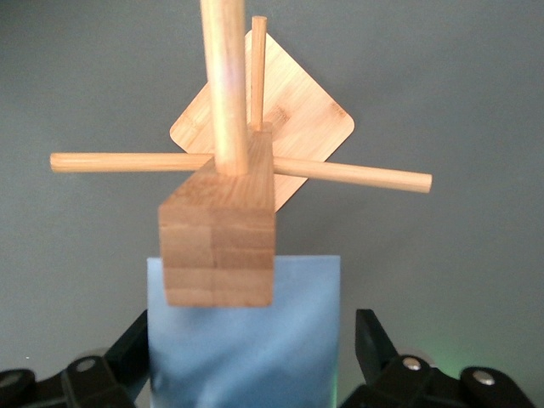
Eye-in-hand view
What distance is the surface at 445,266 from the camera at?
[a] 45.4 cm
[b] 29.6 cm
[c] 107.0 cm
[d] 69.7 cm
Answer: [a]
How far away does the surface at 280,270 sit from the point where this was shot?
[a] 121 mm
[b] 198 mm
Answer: [a]
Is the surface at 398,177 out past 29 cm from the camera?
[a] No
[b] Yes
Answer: [a]
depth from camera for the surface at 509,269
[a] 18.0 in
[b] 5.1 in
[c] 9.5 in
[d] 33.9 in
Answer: [a]
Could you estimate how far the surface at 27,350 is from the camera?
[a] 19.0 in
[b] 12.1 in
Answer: [a]
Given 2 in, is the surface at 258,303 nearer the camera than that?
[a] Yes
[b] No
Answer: [b]
